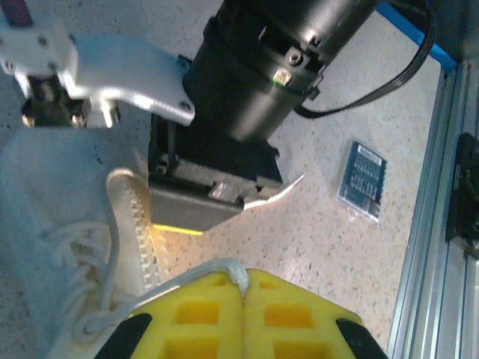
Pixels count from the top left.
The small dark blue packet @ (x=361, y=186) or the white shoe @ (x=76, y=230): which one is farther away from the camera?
the small dark blue packet
